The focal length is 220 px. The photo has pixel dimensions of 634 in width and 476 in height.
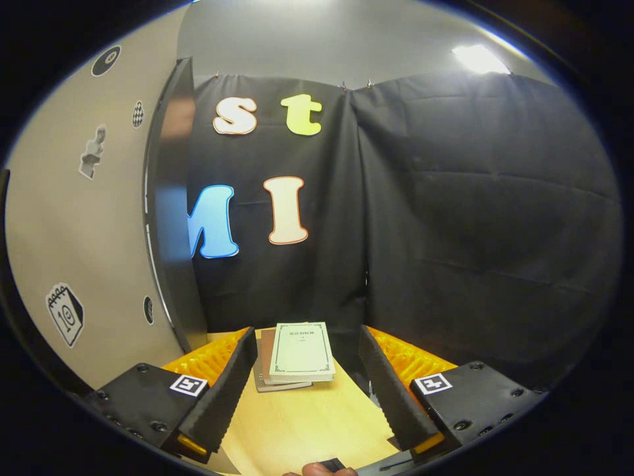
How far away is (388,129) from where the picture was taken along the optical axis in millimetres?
787

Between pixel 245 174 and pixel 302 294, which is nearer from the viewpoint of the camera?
pixel 245 174

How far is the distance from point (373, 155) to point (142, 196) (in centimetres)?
89.5

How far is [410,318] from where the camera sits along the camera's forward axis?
735 millimetres

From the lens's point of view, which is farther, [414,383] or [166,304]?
[166,304]

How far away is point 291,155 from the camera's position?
86.2 cm

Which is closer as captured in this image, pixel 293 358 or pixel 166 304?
pixel 166 304

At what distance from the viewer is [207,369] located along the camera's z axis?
0.080 metres

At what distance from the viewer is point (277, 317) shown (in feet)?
2.934

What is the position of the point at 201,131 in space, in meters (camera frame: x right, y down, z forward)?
(-0.446, -0.481, 0.639)

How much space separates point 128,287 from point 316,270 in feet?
2.741

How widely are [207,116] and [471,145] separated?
3.280 feet

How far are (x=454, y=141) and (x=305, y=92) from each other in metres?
0.774

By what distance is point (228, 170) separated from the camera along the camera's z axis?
73.6 centimetres

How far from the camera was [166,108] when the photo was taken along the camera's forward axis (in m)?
0.219

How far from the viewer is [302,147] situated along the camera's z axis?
881mm

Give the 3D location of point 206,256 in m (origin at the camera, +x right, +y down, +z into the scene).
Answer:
(-0.410, 0.078, 0.706)
